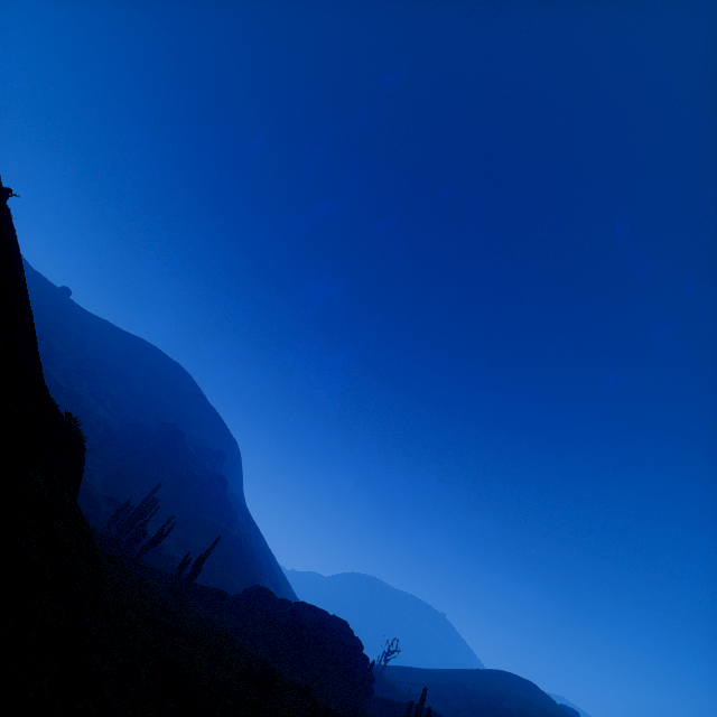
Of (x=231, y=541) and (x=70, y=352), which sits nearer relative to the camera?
(x=231, y=541)

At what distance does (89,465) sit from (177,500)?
15.4 m

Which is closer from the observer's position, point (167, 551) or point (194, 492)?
point (167, 551)

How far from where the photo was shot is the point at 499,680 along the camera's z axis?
74.3 m

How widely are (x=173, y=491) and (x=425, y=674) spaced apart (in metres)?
63.3

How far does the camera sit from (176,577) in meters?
22.6

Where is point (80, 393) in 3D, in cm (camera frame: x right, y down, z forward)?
(-5407, 685, 6962)

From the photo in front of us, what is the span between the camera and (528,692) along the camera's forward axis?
73375 mm

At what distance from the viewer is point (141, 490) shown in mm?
59969

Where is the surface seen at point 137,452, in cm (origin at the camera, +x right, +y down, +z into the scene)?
(-4166, 1761, 6750)

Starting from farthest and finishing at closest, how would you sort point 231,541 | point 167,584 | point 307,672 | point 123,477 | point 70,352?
point 70,352
point 231,541
point 123,477
point 307,672
point 167,584

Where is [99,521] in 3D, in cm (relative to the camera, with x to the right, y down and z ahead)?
(-2846, 1789, 3934)

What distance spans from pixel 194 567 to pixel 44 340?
7707cm

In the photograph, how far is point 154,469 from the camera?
65750mm

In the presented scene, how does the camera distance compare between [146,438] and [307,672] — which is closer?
[307,672]

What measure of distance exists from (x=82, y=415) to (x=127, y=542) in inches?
1831

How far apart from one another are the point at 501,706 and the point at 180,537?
204 ft

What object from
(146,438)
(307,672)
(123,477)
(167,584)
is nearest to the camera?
(167,584)

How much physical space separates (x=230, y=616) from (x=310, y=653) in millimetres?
7251

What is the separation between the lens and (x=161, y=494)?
62438mm

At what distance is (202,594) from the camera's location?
94.3 feet

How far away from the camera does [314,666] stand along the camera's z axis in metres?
27.7

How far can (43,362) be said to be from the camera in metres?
67.5
